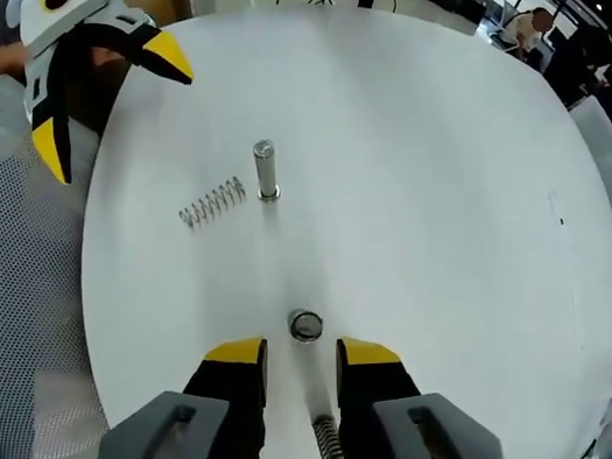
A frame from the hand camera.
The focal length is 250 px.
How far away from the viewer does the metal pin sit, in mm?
about 157 millimetres
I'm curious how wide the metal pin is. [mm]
about 22 millimetres
